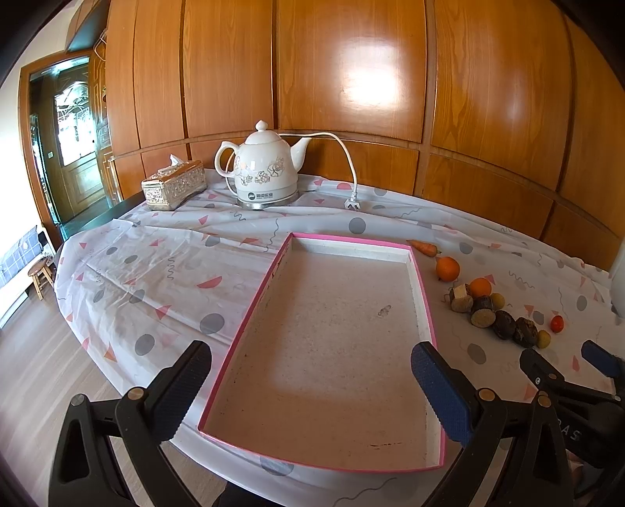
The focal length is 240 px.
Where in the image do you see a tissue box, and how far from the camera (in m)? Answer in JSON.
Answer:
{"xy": [174, 190], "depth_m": 0.547}

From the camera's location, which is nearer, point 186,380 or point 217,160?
point 186,380

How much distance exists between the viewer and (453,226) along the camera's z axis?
46.7 cm

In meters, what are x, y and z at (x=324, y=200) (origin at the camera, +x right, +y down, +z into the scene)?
(0.031, -0.170, 0.552)

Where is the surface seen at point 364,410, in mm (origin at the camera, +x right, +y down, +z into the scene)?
(47, 122, 183)

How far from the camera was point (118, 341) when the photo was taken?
233 mm

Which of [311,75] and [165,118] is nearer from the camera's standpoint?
[311,75]

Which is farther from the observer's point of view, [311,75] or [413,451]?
[311,75]

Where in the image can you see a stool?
(38, 270)

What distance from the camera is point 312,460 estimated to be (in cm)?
14.8

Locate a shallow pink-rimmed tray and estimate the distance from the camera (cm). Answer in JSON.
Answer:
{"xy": [420, 298], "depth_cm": 26.5}

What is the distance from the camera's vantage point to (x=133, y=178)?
3.109 ft

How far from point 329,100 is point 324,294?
1.552ft

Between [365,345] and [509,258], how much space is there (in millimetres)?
383

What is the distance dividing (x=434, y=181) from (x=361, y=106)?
249mm

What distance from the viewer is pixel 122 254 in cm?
39.8

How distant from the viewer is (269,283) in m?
0.292

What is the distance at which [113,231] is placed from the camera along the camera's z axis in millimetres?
486

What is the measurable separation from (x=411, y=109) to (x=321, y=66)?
0.237 metres

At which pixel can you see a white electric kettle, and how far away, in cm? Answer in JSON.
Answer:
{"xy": [266, 172], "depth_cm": 47.5}

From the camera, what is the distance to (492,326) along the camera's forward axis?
0.245 metres
